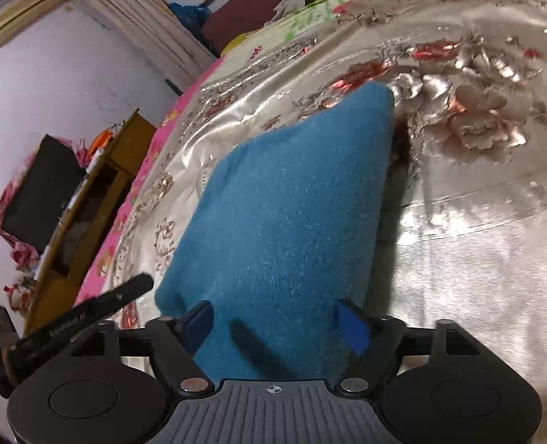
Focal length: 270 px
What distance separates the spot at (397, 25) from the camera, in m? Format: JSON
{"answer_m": 0.383}
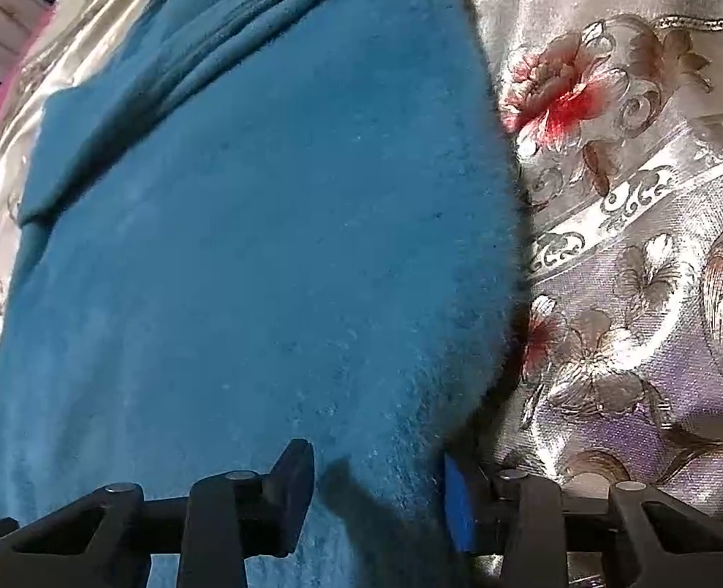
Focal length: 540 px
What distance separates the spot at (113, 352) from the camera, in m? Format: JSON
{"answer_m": 0.265}
